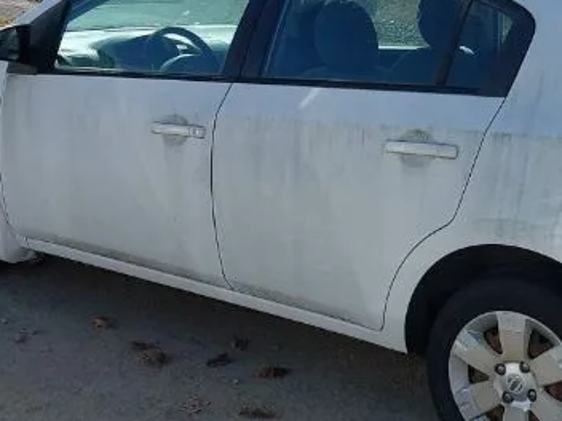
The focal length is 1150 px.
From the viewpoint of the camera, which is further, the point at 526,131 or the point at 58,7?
the point at 58,7

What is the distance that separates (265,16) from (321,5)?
0.24 meters

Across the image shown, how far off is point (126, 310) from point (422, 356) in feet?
4.84

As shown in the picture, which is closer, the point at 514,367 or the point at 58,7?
the point at 514,367

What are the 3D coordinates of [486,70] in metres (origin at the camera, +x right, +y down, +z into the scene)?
(0.67, -0.46, 3.71)

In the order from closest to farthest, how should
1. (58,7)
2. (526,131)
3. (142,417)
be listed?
1. (526,131)
2. (142,417)
3. (58,7)

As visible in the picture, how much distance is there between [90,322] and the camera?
524cm

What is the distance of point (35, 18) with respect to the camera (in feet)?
16.9

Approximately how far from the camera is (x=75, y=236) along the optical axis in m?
5.02

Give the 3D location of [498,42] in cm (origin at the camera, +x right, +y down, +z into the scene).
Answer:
(71, -55, 371)

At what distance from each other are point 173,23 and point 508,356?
2.07 metres

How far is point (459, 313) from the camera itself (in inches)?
148

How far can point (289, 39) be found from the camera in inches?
168

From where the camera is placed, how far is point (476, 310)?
3712 millimetres

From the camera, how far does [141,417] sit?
14.1 feet

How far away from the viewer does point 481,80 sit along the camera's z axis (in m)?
3.71

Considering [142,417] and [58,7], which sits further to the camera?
[58,7]

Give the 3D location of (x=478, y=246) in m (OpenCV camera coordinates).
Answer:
(0.64, 0.12, 3.67)

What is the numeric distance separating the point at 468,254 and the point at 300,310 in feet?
2.61

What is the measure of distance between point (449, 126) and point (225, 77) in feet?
3.44

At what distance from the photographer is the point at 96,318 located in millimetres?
5287

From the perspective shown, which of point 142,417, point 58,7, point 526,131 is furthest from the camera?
point 58,7

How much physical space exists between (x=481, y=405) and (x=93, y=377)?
165 cm
